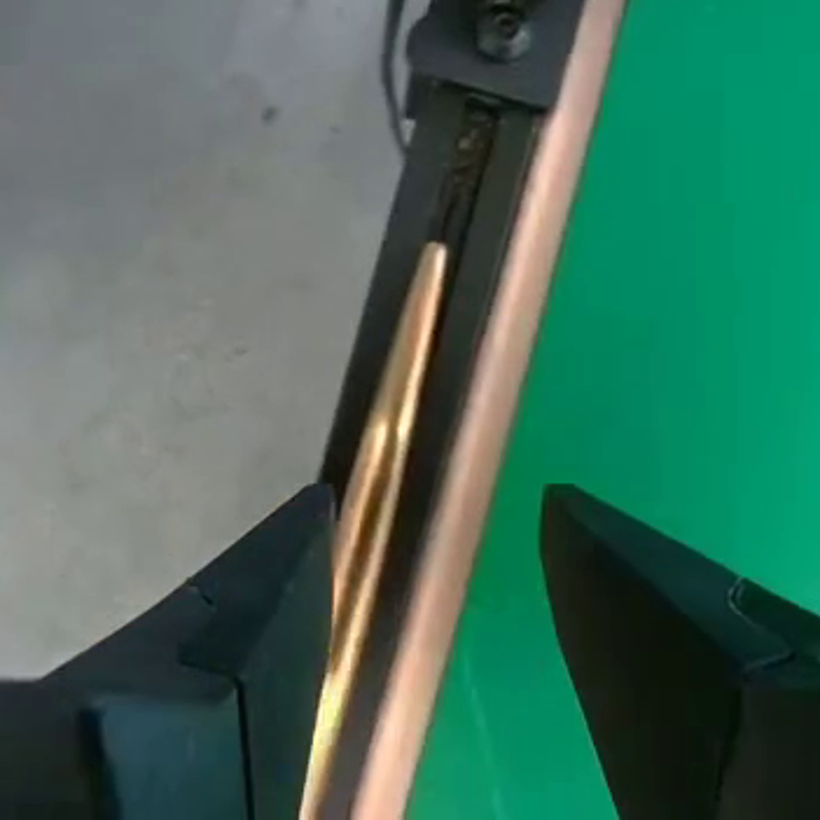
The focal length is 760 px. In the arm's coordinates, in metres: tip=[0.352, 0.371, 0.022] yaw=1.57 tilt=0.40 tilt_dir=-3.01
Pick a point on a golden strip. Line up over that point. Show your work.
Golden strip: at (400, 424)
Going straight down, the gripper lands at: (451, 523)
Gap right in the image ≈ -0.007 m
Gap up in the image ≈ 0.015 m
Image right, in the arm's axes = (cos(yaw), sin(yaw)) = (cos(1.57), sin(1.57)) = (0.001, 1.000)
Image up, in the arm's axes = (-sin(yaw), cos(yaw)) = (-1.000, 0.001)
Move = gap right × image right + gap up × image up = -0.007 × (0.001, 1.000) + 0.015 × (-1.000, 0.001) = (-0.015, -0.007) m
Target = tip + move = (0.352, 0.371) + (-0.015, -0.007) = (0.337, 0.364) m
Distance to move = √((-0.015)² + (-0.007)²) = 0.017 m
Lined up to begin with (within 0.02 m)? 0.017 < 0.02, so yes
